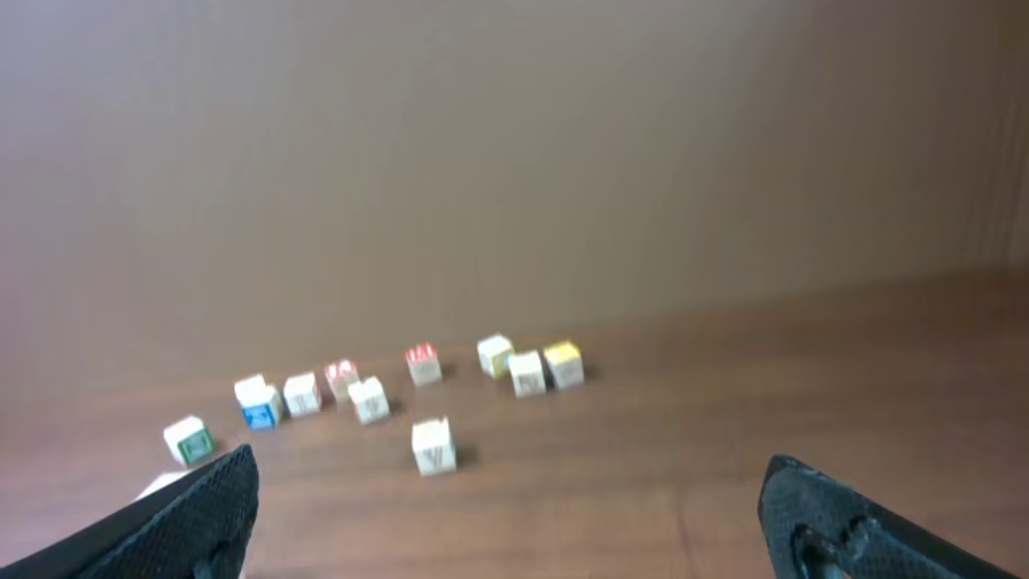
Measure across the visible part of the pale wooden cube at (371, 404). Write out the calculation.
Physical size: about 4.1 cm
Edges: (362, 382), (377, 419)
Size in pixels = sqrt((377 - 362)^2 + (419 - 382)^2) = 40 px
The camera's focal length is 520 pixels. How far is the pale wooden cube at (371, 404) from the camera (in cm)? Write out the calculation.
Depth = focal length * physical size / size in pixels = 520 * 4.1 / 40 = 53.3 cm
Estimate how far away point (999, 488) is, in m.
0.327
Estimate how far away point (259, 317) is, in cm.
66.6
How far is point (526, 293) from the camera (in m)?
0.642
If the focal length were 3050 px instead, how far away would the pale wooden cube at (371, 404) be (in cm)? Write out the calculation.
Depth = focal length * physical size / size in pixels = 3050 * 4.1 / 40 = 312.6 cm
